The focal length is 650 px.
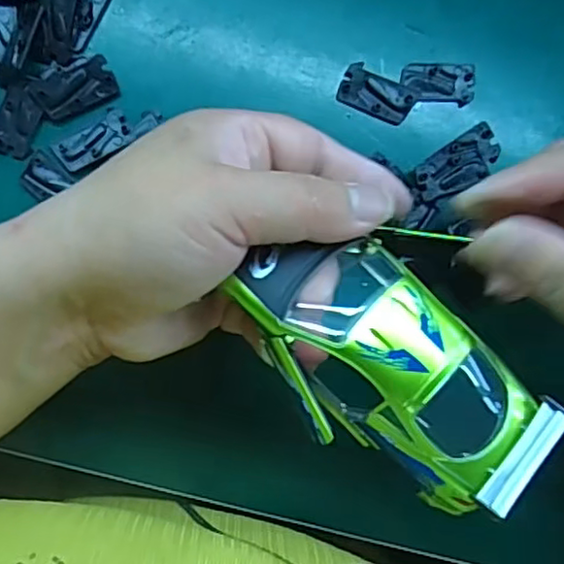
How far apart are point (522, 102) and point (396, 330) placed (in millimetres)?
158

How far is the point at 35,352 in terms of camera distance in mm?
214

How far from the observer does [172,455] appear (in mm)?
294

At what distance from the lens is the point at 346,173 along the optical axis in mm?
251

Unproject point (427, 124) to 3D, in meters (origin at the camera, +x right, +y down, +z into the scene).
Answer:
(0.066, -0.072, 0.300)

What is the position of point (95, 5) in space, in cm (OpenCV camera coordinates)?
(-8.1, -12.0, 28.1)

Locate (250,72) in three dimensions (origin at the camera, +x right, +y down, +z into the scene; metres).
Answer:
(-0.014, -0.094, 0.292)

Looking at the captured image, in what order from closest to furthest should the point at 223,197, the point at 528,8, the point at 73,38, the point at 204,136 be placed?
the point at 223,197 → the point at 204,136 → the point at 73,38 → the point at 528,8

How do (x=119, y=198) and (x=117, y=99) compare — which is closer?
(x=119, y=198)

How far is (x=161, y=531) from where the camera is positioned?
216 millimetres

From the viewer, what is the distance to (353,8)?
0.976 ft

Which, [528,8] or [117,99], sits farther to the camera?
[528,8]

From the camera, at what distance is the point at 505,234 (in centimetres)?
21.5

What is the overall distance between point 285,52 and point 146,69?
2.47 inches

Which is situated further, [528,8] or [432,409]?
[528,8]

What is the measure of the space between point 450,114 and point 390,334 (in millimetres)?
139

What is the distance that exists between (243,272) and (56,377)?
7.8 centimetres

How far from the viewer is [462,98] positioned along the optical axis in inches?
11.89

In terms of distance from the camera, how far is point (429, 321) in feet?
0.697

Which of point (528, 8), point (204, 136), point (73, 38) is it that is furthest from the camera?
point (528, 8)

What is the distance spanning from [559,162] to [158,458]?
0.204m

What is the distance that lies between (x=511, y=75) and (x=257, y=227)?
173 millimetres

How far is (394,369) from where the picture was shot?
20.6 centimetres
